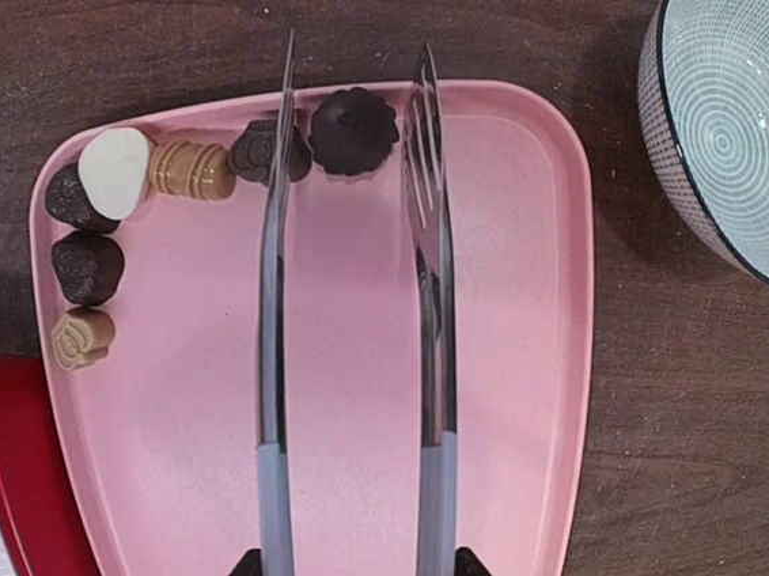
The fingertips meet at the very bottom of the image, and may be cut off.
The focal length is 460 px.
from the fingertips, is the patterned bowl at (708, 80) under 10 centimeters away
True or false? false
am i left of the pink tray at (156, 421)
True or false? false
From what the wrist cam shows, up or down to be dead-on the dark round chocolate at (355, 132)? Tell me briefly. Camera frame says up.
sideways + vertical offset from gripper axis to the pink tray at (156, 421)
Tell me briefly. Move 8.5 centimeters left and 2.4 centimeters down.
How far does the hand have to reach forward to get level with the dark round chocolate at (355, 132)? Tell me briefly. About 8.9 centimeters along the axis.
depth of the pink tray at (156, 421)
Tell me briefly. 18.2 centimeters, roughly.
